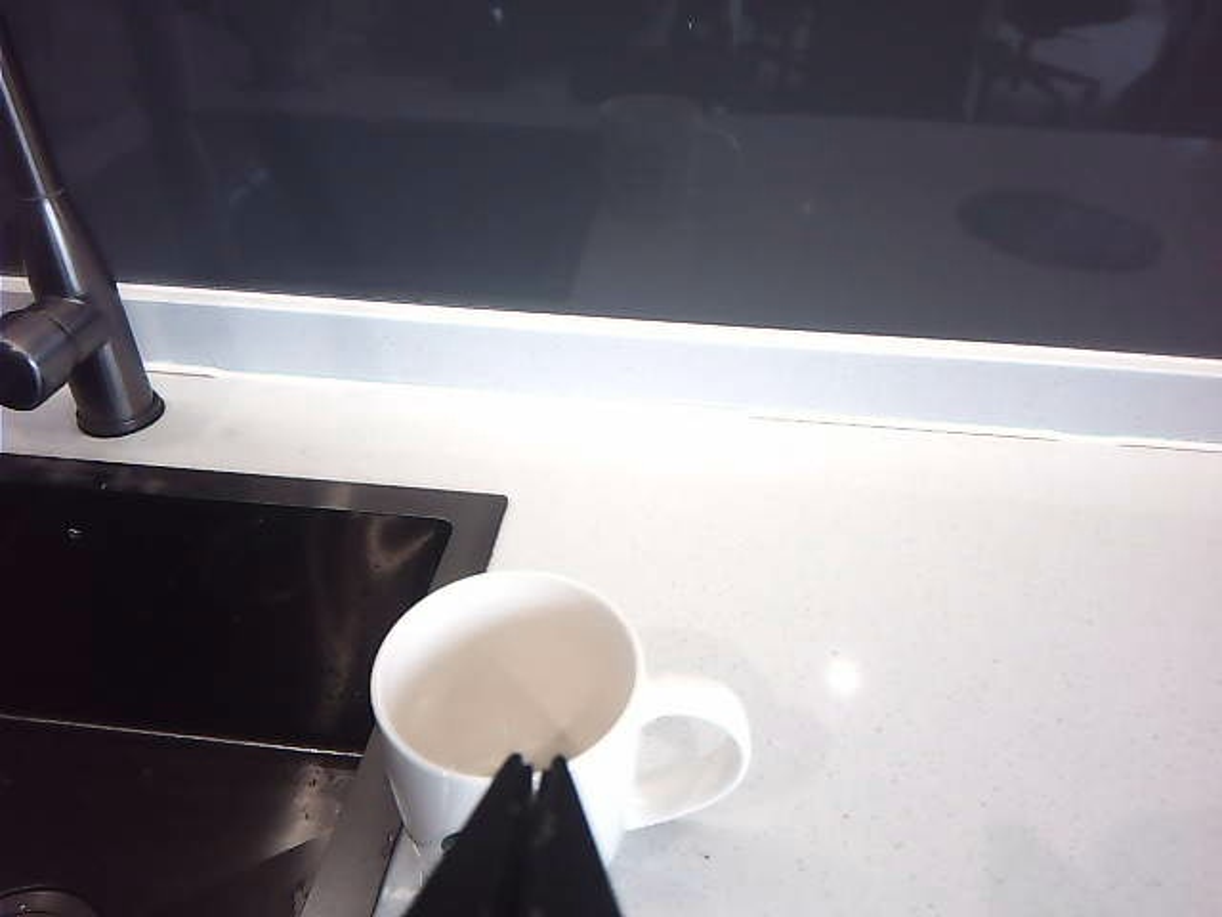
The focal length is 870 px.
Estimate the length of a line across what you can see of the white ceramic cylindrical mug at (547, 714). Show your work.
Physical size ≈ 12.1 cm
Endpoints: (373, 700), (746, 730)
Apparent size = sqrt((746 - 373)^2 + (730 - 700)^2) = 374 px
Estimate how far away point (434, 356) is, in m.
0.559
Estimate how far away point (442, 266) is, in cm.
54.3
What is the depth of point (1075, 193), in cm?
48.7
